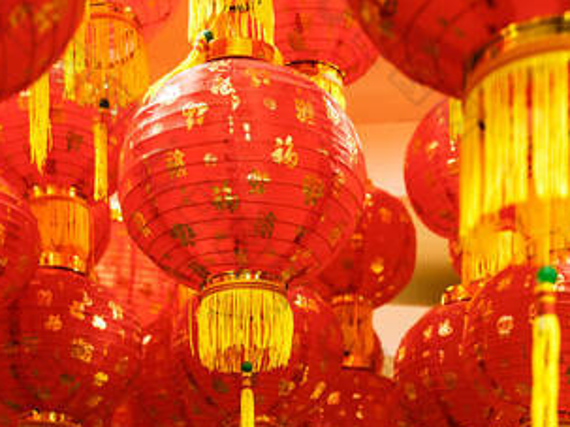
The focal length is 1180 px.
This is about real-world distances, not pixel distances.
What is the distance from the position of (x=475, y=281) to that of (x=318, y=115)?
54 cm

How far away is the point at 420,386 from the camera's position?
198 cm

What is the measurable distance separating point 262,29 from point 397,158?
285 cm

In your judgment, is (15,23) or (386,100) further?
(386,100)

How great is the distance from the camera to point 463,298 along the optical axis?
1.97 metres

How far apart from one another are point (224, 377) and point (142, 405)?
343 mm

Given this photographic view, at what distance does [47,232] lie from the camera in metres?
1.78

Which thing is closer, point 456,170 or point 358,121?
point 456,170

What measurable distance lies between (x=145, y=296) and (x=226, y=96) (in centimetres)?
115

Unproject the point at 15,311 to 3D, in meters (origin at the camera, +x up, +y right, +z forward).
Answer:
(-0.14, -0.39, 1.70)

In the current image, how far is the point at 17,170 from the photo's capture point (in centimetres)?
179

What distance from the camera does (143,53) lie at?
175cm

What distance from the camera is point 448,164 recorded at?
178 cm

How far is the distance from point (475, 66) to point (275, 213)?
24.0 inches

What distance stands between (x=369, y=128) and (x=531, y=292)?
277cm

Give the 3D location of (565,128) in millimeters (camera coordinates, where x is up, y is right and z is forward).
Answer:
(52, 171, 733)

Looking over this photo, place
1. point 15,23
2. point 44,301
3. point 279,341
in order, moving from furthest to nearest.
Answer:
point 44,301
point 279,341
point 15,23

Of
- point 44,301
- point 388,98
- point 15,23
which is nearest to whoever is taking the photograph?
point 15,23

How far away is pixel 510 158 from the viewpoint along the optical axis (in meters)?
0.74

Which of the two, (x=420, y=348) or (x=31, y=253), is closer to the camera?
(x=31, y=253)

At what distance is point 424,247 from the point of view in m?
4.83

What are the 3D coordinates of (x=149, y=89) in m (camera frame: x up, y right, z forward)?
(0.16, -0.18, 1.56)

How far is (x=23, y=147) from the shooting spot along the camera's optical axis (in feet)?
5.83
